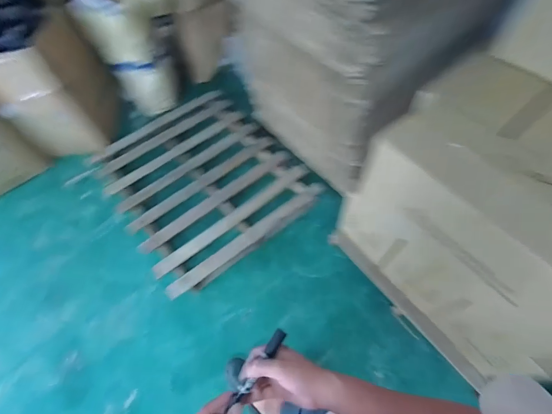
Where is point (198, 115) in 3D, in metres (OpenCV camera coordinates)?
(-0.571, -0.673, 2.151)

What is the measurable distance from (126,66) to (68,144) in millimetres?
649

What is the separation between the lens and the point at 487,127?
1.016m

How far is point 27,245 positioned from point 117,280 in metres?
0.666

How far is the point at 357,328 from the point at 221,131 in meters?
1.502

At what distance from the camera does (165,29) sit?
2.006m

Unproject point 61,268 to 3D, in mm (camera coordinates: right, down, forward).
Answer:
(-1276, 366, 1740)

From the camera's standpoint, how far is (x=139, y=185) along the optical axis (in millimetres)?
1864

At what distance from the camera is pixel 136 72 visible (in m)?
2.012

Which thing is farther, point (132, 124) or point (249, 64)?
point (132, 124)

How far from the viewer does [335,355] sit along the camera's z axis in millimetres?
1485

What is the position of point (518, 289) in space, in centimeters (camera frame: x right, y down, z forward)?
(69.9, 23.8, 84.1)

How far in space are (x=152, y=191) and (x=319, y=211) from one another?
104.0 centimetres

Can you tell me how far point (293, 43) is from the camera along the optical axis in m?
1.603

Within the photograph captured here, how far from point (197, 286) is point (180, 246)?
24.4 cm

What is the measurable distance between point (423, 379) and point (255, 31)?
1.988 meters

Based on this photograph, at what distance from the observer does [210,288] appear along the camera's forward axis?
5.232 ft

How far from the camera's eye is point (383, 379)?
1371 millimetres

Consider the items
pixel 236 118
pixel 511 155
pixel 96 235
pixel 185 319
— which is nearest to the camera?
pixel 511 155

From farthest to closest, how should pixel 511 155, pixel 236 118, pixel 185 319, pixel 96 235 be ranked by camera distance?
1. pixel 236 118
2. pixel 96 235
3. pixel 185 319
4. pixel 511 155

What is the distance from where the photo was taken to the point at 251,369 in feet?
1.501

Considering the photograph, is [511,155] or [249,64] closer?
[511,155]

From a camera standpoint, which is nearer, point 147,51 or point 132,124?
point 147,51
